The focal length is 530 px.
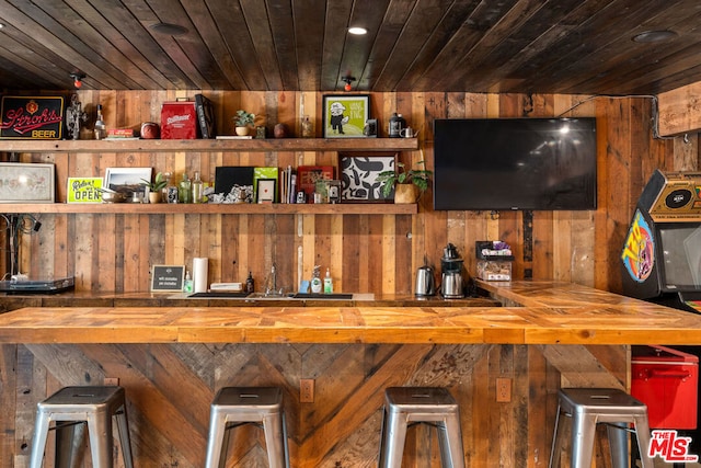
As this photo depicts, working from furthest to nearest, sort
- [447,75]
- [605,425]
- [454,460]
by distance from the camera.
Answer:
[447,75]
[605,425]
[454,460]

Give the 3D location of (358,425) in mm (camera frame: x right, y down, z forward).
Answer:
(37, 870, 2396)

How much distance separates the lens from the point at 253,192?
13.8 ft

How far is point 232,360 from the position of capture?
2.39 meters

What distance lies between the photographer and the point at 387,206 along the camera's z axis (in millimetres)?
4012

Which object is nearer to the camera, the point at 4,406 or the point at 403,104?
the point at 4,406

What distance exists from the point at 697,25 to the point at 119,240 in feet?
13.6

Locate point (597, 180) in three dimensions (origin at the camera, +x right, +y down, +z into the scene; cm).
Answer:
(200, -43, 427)

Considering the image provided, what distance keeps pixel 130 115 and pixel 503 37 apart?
9.66 ft

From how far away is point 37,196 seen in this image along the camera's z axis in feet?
13.7

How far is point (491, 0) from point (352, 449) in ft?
7.13

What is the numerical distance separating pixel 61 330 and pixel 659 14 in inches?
121

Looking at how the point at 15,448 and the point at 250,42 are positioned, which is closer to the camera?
the point at 15,448

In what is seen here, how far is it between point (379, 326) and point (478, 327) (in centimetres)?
39

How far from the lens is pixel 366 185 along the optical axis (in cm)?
427

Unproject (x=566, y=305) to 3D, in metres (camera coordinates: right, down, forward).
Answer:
(1.12, 0.37, 2.72)

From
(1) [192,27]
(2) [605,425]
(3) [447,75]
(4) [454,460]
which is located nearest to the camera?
(4) [454,460]

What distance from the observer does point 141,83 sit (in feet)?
13.3

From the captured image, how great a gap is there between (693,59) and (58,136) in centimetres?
452

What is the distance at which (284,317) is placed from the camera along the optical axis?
230cm

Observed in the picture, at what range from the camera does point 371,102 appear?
4254mm

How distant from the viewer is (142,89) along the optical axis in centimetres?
423

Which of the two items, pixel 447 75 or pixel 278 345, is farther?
pixel 447 75
